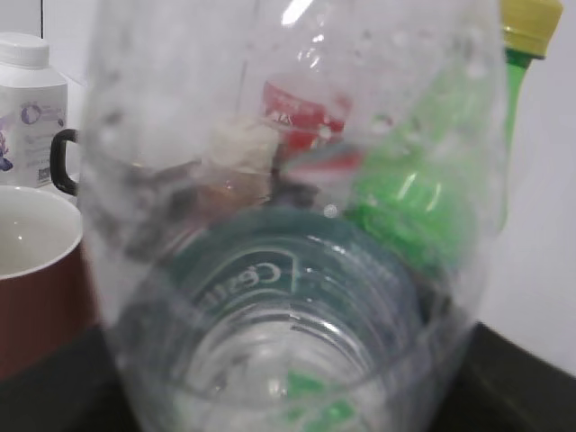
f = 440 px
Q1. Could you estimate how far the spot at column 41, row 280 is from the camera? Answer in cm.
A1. 19.8

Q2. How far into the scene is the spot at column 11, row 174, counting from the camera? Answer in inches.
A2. 14.9

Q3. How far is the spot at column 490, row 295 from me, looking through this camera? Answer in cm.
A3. 32.4

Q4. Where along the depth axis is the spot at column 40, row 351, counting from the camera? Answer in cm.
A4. 21.0

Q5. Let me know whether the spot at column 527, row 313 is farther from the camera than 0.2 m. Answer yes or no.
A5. Yes

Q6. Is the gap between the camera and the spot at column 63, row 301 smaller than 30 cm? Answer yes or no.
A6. Yes

